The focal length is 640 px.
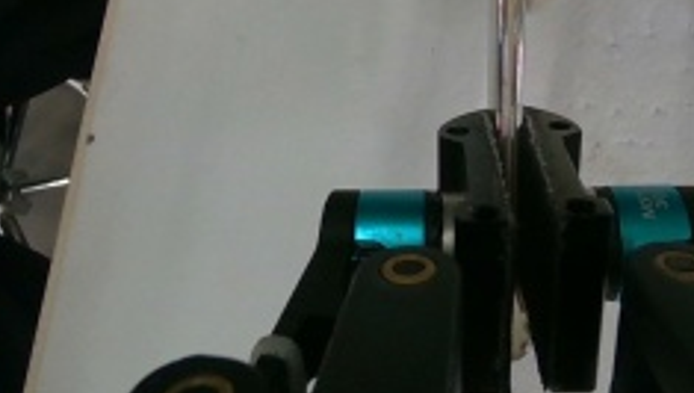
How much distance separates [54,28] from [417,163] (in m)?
0.283

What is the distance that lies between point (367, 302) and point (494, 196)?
2.4cm

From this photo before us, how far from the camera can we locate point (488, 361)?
0.258 feet

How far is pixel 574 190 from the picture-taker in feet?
0.246

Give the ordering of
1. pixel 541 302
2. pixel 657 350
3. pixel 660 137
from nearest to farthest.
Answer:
pixel 657 350
pixel 541 302
pixel 660 137

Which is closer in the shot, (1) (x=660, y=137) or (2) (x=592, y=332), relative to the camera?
(2) (x=592, y=332)

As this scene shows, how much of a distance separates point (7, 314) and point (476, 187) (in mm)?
319

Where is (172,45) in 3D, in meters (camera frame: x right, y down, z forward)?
(-0.060, -0.053, 0.231)

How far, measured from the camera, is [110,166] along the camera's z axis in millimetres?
228

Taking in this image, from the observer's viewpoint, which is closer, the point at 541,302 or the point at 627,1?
the point at 541,302

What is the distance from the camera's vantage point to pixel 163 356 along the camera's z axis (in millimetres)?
220

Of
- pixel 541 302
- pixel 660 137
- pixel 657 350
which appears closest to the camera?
pixel 657 350

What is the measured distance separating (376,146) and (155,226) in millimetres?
78

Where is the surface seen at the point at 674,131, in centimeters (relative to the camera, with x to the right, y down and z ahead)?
(11.7, -2.3, 21.4)

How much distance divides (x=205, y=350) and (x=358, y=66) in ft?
0.350

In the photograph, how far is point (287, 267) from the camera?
0.721ft

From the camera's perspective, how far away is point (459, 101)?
0.221 meters

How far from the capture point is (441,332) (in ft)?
0.191

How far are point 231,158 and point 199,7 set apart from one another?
0.184ft

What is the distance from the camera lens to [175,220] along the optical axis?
22.4 cm

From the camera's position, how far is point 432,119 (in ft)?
0.726

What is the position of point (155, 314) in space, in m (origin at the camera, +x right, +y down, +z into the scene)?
(-0.061, 0.038, 0.221)
